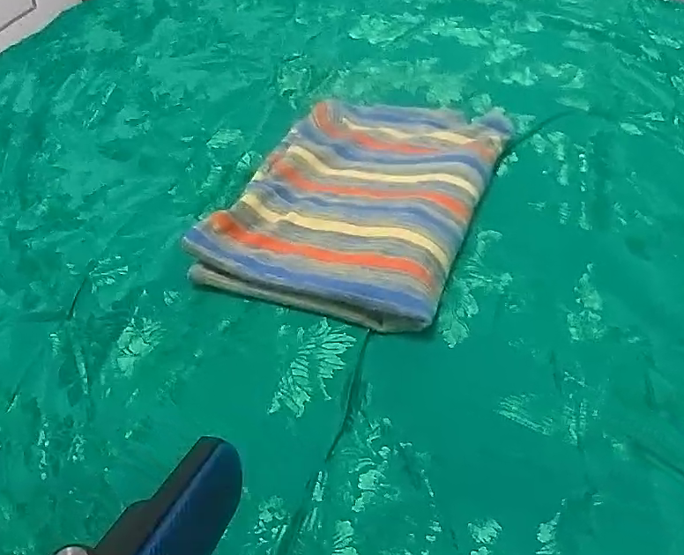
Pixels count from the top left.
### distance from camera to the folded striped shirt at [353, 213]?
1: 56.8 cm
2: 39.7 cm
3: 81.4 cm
2

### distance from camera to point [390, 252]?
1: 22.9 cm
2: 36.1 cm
2

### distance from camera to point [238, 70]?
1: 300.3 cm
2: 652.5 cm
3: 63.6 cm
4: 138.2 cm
3

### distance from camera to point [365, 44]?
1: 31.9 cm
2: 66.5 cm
2

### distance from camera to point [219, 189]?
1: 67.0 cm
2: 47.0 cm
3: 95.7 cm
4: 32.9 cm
2

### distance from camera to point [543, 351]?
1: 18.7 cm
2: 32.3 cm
2

